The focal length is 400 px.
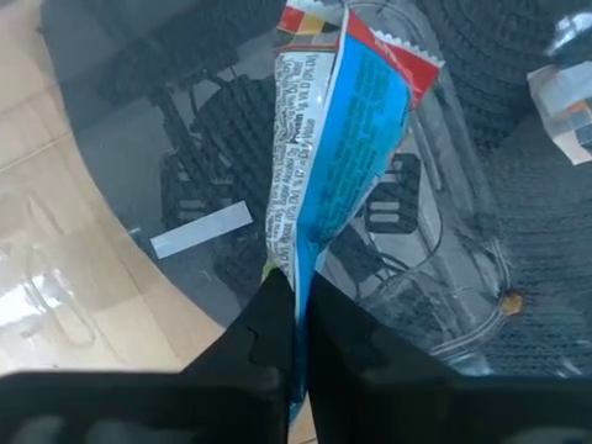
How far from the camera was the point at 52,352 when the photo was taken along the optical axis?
17.2 centimetres

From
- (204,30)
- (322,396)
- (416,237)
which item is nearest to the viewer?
(322,396)

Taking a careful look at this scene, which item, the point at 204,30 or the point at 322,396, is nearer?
the point at 322,396

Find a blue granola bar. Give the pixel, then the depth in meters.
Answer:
(337, 136), 0.089 meters

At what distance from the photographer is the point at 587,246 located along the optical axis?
16.9cm

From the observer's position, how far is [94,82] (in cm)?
14.7

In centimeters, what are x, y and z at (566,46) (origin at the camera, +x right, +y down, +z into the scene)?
(9.3, -6.1, 14.7)

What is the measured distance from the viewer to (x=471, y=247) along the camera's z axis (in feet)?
0.546

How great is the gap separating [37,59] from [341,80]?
0.128 m

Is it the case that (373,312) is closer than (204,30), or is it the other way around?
(204,30)

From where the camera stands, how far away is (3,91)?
147 mm

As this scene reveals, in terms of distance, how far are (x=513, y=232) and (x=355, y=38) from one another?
4.58 inches

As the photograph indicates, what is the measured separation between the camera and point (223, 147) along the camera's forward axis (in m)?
0.154

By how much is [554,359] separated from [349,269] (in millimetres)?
97

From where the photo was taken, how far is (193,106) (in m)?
0.149

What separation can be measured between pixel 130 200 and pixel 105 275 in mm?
36

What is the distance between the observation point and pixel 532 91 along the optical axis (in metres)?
0.148

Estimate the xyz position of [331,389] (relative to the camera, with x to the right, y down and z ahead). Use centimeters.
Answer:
(0.7, 3.2, 7.8)
